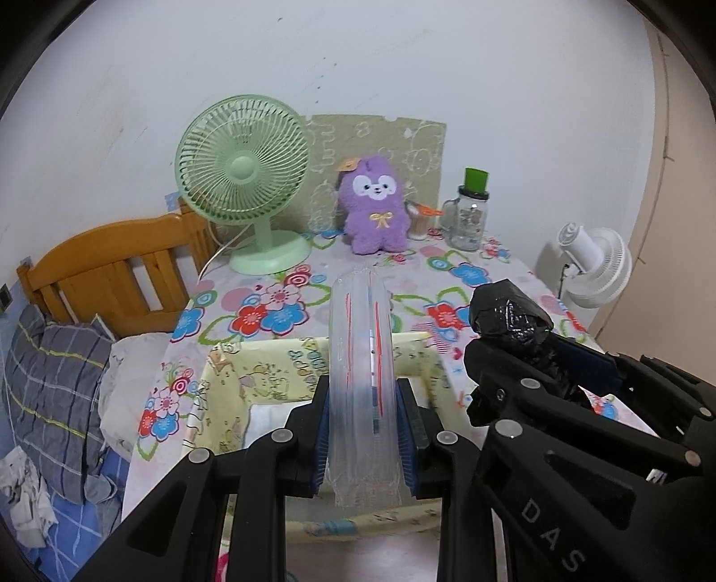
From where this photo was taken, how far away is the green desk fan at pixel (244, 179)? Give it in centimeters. Estimated at 34.3 cm.
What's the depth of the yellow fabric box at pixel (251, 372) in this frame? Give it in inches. Approximately 9.3 in.
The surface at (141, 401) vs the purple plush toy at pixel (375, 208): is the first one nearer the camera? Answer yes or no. Yes
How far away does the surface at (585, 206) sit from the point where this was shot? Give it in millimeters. The camera is 703 mm from the surface at (585, 206).
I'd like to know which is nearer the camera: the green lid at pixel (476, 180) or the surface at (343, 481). It's the surface at (343, 481).
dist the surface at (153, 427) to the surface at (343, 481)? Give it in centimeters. Approximately 29.5 cm.
